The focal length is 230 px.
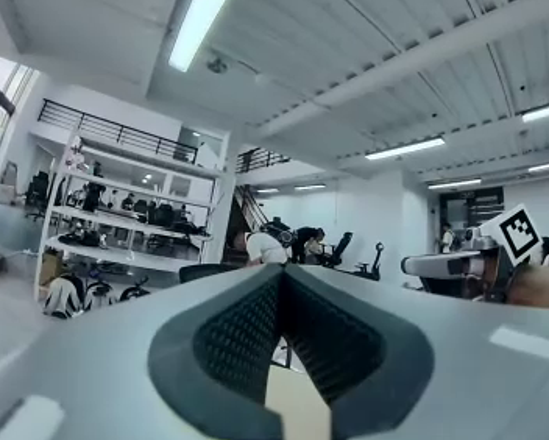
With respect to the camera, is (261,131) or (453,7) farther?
(261,131)

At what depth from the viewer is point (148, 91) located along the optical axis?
9.070 feet

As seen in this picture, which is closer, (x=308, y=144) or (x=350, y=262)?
(x=308, y=144)

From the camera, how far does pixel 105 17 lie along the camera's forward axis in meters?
1.406

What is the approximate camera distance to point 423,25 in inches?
47.96

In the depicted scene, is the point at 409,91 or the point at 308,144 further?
the point at 308,144

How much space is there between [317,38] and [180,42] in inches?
46.21

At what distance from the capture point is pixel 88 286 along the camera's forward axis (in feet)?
6.709

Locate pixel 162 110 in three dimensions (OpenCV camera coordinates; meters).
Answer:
(-1.637, -1.495, 2.927)

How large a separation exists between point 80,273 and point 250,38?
3076 mm

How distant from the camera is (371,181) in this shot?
461.1 cm

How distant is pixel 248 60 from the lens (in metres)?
2.026

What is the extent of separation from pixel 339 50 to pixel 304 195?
4237 mm

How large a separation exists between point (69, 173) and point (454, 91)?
4358mm

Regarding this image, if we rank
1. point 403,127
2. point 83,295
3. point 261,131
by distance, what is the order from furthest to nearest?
1. point 261,131
2. point 403,127
3. point 83,295

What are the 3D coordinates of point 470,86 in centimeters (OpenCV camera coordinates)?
(216.0, -128.5, 179.8)

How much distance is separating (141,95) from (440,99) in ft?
13.003

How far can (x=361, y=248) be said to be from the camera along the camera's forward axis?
4801 mm

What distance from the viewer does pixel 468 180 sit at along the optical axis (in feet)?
12.760

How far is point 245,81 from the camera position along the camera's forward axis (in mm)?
2422

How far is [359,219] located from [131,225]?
13.373ft

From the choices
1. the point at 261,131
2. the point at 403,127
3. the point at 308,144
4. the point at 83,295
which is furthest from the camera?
the point at 308,144

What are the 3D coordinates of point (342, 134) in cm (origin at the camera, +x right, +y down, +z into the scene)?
(113.4, -136.2, 359.7)
